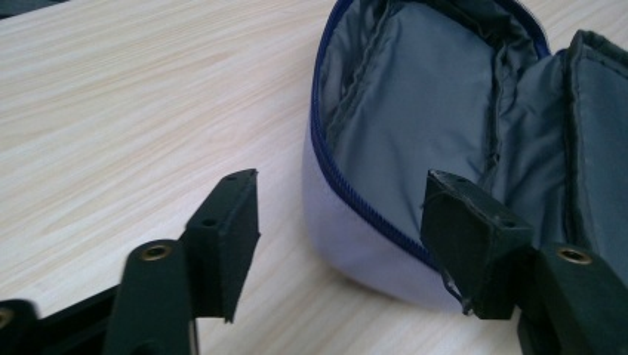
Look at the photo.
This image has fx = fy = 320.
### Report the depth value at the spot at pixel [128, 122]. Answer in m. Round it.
0.20 m

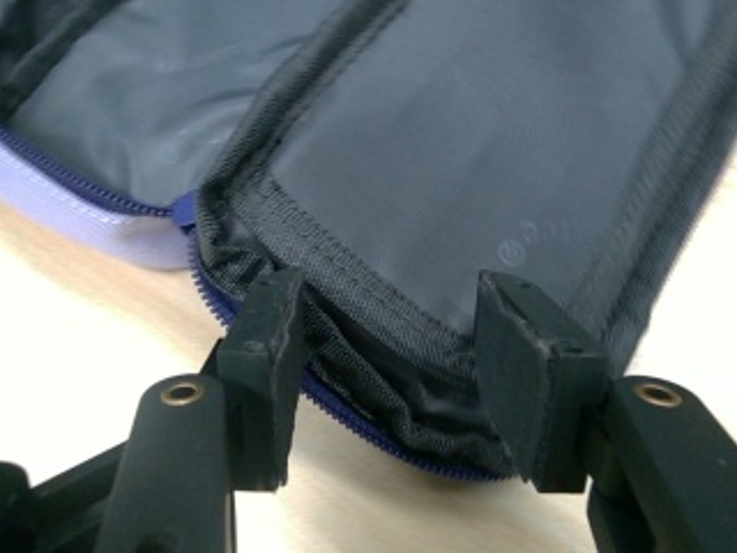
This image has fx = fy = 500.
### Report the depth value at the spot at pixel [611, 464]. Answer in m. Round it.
0.07 m

